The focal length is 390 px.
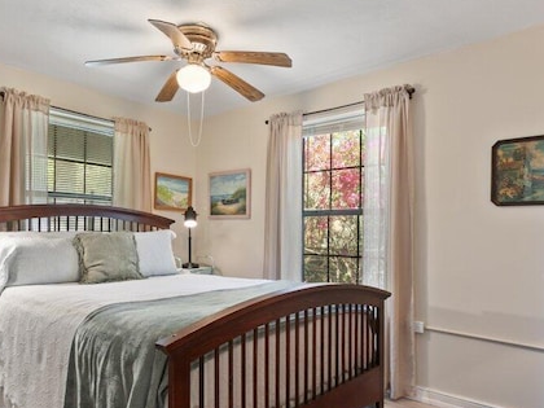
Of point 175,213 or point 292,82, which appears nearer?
point 292,82

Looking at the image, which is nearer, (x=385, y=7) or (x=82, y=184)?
(x=385, y=7)

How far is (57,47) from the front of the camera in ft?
9.39

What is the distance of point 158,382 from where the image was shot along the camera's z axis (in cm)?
136

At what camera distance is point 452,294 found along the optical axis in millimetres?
2859

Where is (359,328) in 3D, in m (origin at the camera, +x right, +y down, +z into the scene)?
(0.55, 0.79, 2.46)

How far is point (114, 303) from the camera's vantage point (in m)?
1.90

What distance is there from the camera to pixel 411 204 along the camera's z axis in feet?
9.91

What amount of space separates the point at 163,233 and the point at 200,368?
2178 mm

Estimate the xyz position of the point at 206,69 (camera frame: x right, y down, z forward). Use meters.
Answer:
(-0.40, -0.82, 2.43)

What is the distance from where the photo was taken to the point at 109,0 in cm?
228

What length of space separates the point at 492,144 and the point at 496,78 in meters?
0.45

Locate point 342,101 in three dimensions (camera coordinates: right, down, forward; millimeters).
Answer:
(610, -889, 3528)

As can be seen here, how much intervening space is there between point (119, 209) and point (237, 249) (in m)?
1.28

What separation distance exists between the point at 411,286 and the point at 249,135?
7.28 ft

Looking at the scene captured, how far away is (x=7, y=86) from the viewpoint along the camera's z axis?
3151 mm

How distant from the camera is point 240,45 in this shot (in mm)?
2871

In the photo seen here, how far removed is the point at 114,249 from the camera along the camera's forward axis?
297 cm

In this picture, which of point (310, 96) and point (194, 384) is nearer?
point (194, 384)

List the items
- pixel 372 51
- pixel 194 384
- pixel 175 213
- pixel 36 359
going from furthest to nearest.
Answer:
pixel 175 213, pixel 372 51, pixel 36 359, pixel 194 384

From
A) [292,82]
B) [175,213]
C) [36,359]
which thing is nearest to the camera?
[36,359]

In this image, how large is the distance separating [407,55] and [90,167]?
292 centimetres

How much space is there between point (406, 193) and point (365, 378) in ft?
4.55
